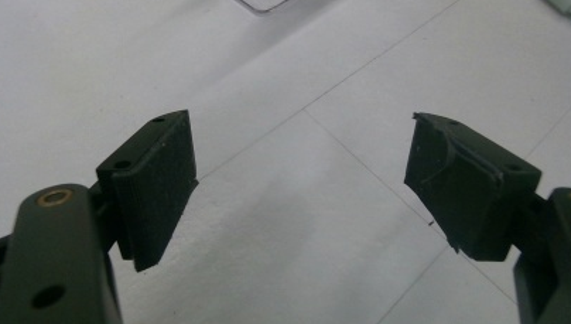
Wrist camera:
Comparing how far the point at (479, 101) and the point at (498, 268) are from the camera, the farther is the point at (479, 101).
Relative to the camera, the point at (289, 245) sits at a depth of 12.9cm.
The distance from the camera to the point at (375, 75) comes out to 17.5cm.
